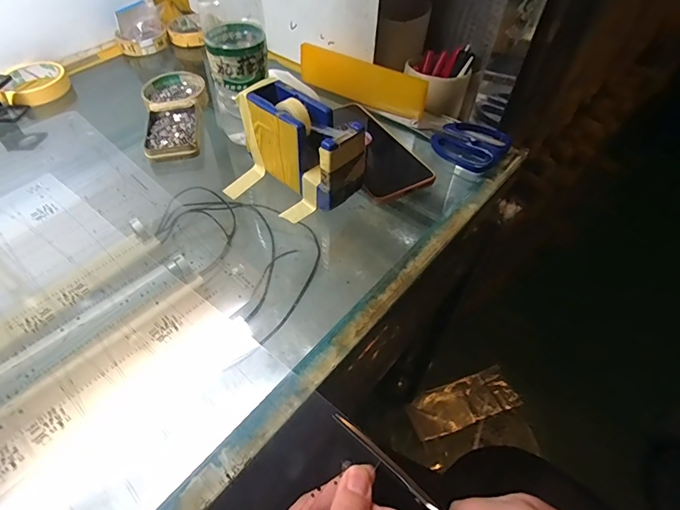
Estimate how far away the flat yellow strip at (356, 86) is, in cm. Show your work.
Endpoints: (300, 63), (425, 103)
True size ≈ 16.8 cm
Apparent size = √((425 − 300)² + (103 − 63)²) = 131 px
Focal length ≈ 400 px
Distance from the camera = focal length × true size ÷ apparent size = 400 × 16.8 ÷ 131 = 51.3 cm
